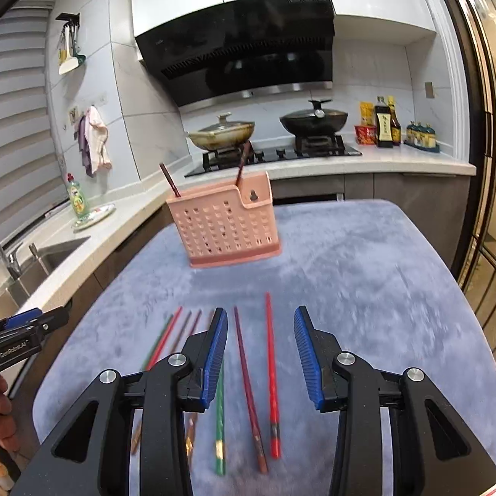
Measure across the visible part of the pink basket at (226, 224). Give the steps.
Real span ≈ 18.0 cm
Edges: (179, 234), (273, 211)
Span in pixels = √((273 − 179)² + (234 − 211)²) = 97 px
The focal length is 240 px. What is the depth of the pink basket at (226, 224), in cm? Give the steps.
Distance from the camera = focal length × real span / span in pixels = 240 × 18.0 / 97 = 44.5 cm
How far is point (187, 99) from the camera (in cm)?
109.0
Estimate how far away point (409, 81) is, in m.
0.915
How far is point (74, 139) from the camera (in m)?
0.716
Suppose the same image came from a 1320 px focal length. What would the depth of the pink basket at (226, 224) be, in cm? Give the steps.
Distance from the camera = focal length × real span / span in pixels = 1320 × 18.0 / 97 = 244.9 cm
